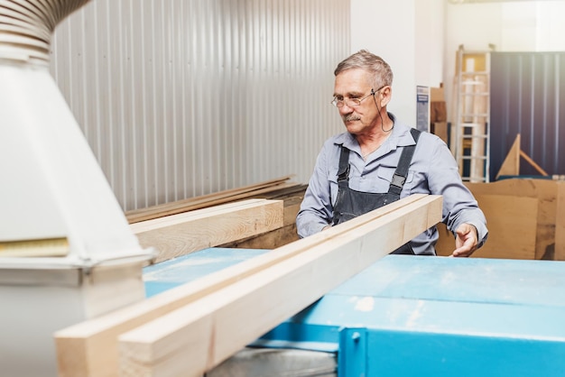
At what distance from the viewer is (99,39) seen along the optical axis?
139 inches

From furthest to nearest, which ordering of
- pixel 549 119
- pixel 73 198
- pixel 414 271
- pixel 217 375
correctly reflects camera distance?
pixel 549 119 → pixel 414 271 → pixel 217 375 → pixel 73 198

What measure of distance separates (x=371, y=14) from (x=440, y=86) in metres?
6.16

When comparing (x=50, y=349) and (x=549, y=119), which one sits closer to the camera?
(x=50, y=349)

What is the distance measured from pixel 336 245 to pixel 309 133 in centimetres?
501

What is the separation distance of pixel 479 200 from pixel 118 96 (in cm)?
332

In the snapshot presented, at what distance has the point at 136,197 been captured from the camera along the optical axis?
3842 mm

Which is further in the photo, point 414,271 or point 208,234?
point 208,234

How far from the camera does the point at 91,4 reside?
11.3 ft

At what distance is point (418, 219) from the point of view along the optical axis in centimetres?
245

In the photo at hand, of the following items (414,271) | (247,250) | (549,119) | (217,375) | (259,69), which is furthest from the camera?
(549,119)

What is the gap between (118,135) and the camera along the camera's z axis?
3.71 metres

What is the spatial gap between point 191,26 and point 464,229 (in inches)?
96.3

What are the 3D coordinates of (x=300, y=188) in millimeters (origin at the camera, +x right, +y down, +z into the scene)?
(159, 4, 5953)

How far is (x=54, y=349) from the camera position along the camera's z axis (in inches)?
42.0

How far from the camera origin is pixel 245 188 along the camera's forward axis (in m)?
4.96

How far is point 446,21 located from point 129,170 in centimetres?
1045

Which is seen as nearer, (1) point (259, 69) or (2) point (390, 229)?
(2) point (390, 229)

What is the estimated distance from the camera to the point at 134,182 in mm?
3842

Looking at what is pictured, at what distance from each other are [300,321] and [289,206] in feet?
11.4

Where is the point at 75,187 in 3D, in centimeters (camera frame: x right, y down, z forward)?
(-34, 0, 109)

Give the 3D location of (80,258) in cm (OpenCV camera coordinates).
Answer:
(-31, 11, 102)

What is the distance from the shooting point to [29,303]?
1.06 m
